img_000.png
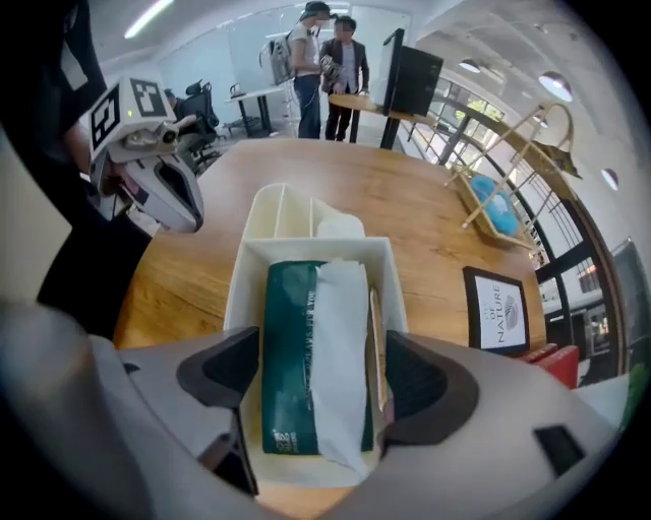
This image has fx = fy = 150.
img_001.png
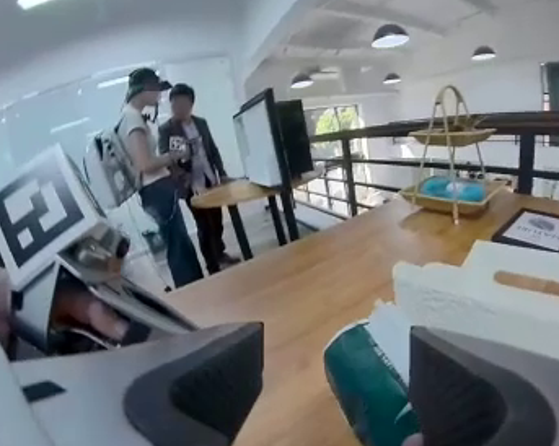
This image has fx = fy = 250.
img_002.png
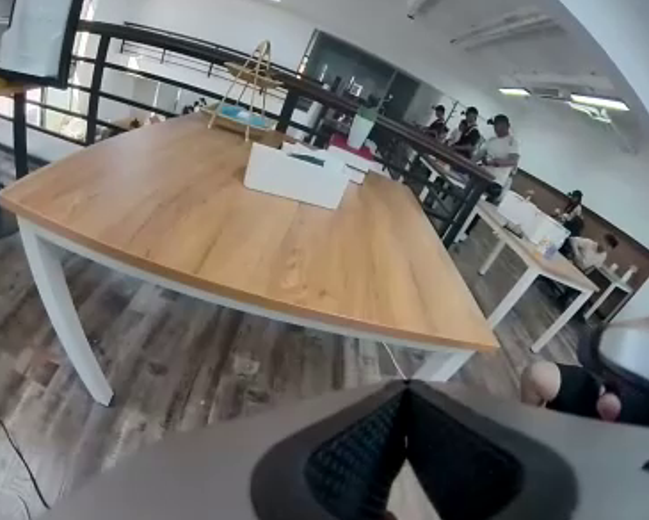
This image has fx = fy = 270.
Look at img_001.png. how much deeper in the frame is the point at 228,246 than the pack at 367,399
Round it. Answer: ~237 centimeters
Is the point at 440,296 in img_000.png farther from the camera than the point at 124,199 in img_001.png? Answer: nope
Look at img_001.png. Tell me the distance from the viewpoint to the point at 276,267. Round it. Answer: ~55 centimeters
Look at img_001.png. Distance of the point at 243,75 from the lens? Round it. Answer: ~322 centimeters
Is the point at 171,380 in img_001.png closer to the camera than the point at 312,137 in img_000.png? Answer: yep
